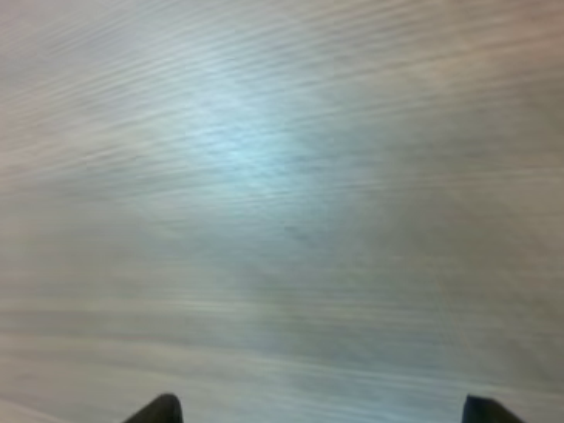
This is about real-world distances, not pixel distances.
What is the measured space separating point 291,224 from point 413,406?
0.235 feet

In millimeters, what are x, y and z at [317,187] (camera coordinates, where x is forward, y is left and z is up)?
(167, -12, 8)

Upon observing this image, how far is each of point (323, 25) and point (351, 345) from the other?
0.341 feet

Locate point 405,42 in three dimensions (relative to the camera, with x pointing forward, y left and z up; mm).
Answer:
(147, -37, 50)

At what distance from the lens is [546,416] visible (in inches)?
5.04

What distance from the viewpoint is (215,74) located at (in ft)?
0.622

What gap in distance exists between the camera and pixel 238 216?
187 mm

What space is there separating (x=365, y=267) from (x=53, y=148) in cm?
17.1

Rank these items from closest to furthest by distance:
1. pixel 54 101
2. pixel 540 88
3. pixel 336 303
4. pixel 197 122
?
pixel 540 88 → pixel 336 303 → pixel 197 122 → pixel 54 101

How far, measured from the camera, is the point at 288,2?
0.556 ft

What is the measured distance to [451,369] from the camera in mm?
143

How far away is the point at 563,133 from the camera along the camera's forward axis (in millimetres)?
123

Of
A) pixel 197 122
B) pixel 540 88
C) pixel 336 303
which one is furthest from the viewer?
pixel 197 122

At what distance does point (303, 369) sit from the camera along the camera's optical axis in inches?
6.85

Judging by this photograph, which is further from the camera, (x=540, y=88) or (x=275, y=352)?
(x=275, y=352)

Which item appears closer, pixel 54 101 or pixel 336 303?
pixel 336 303

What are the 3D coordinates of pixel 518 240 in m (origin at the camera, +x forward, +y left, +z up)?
(0.130, -0.064, -0.008)

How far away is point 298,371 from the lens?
6.89 inches

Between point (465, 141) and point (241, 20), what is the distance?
0.300 feet

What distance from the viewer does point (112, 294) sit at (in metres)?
0.233

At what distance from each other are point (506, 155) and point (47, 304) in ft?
0.759

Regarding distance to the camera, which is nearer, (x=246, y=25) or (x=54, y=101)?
(x=246, y=25)

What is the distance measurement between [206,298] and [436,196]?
0.101 metres
